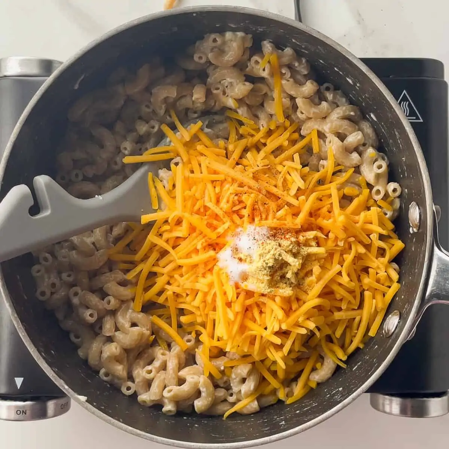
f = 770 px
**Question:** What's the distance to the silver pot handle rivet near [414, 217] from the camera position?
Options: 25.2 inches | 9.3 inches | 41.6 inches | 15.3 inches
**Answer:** 15.3 inches

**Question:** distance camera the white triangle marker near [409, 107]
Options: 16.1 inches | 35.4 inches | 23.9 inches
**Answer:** 16.1 inches

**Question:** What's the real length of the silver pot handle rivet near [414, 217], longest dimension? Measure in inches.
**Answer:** 0.6 inches

